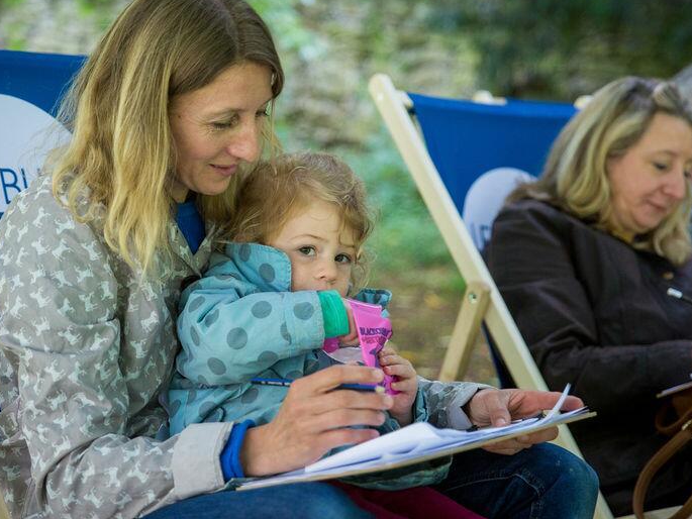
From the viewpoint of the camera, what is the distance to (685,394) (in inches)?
104

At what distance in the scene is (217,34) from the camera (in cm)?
190

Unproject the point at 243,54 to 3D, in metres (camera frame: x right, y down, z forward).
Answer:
(-0.19, -0.38, 1.94)

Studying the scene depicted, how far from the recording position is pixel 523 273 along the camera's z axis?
9.82 ft

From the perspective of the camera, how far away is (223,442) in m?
1.69

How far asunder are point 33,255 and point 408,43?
27.1 ft

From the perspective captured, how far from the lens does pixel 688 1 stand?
845 centimetres

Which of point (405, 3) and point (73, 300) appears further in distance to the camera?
point (405, 3)

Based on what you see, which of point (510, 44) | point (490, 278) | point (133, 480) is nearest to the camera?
point (133, 480)

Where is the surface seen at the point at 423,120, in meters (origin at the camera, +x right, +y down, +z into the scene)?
(0.25, -0.45, 3.40)

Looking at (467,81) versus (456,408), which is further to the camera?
(467,81)

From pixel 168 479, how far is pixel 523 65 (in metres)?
7.77

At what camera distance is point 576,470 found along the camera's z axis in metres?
2.09

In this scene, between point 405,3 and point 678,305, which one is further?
point 405,3

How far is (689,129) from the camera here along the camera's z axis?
3.22 meters

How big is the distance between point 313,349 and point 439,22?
24.7 feet

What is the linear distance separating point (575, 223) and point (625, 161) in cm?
27

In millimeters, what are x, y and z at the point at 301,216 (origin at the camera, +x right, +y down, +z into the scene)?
(-88, -85, 2048)

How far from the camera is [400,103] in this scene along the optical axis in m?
3.28

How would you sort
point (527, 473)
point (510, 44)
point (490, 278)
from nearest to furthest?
point (527, 473), point (490, 278), point (510, 44)

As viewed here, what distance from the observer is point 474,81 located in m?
9.31

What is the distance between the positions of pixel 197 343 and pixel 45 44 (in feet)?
24.6

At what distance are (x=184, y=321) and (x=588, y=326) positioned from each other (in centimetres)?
141
